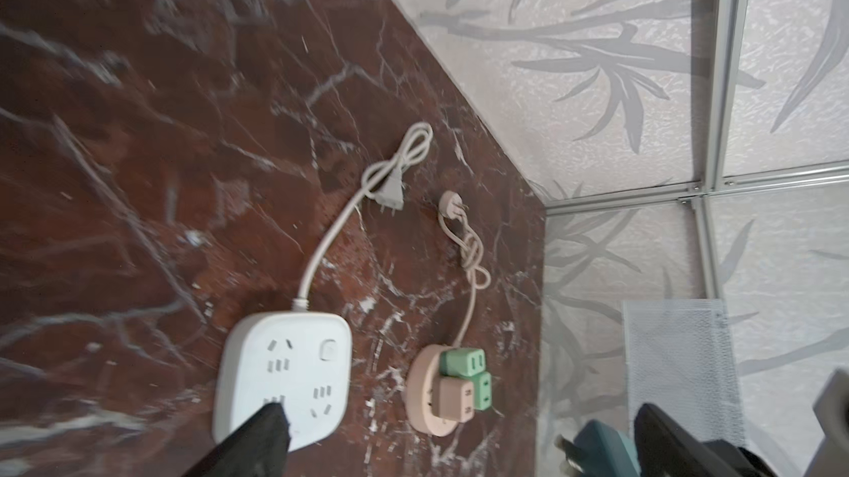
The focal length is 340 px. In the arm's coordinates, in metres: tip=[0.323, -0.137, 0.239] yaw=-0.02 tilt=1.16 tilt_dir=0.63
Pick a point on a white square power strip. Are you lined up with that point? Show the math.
White square power strip: at (287, 357)
Spot straight below the gripper: (112, 347)
Error right in the image ≈ 0.091 m
Error up in the image ≈ -0.019 m
Image right, in the arm's axes = (cos(yaw), sin(yaw)) = (cos(-0.02), sin(-0.02)) = (1.000, -0.020)
Image up, in the arm's axes = (-sin(yaw), cos(yaw)) = (0.020, 1.000)
Move = error right × image right + error up × image up = 0.091 × (1.000, -0.020) + (-0.019) × (0.020, 1.000) = (0.091, -0.021) m
New position = tip + move = (0.323, -0.137) + (0.091, -0.021) = (0.414, -0.158) m
Distance to move = √(0.091² + (-0.021)²) = 0.093 m
Lined up (within 0.02 m)? 0.093 ≥ 0.02, so no
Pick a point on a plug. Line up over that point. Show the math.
Plug: at (388, 195)
Spot straight below the gripper: (112, 347)
Error right in the image ≈ 0.209 m
Error up in the image ≈ 0.125 m
Image right, in the arm's axes = (cos(yaw), sin(yaw)) = (cos(-0.02), sin(-0.02)) = (1.000, -0.020)
Image up, in the arm's axes = (-sin(yaw), cos(yaw)) = (0.020, 1.000)
Move = error right × image right + error up × image up = 0.209 × (1.000, -0.020) + 0.125 × (0.020, 1.000) = (0.211, 0.121) m
New position = tip + move = (0.323, -0.137) + (0.211, 0.121) = (0.534, -0.016) m
Distance to move = √(0.211² + 0.121²) = 0.243 m
Lined up already (within 0.02 m)? 0.243 ≥ 0.02, so no
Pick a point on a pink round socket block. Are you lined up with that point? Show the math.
Pink round socket block: at (425, 367)
Spot straight below the gripper: (112, 347)
Error right in the image ≈ 0.272 m
Error up in the image ≈ -0.065 m
Image right, in the arm's axes = (cos(yaw), sin(yaw)) = (cos(-0.02), sin(-0.02)) = (1.000, -0.020)
Image up, in the arm's axes = (-sin(yaw), cos(yaw)) = (0.020, 1.000)
Move = error right × image right + error up × image up = 0.272 × (1.000, -0.020) + (-0.065) × (0.020, 1.000) = (0.271, -0.070) m
New position = tip + move = (0.323, -0.137) + (0.271, -0.070) = (0.594, -0.207) m
Distance to move = √(0.271² + (-0.070)²) = 0.280 m
Lined up (within 0.02 m)? 0.280 ≥ 0.02, so no
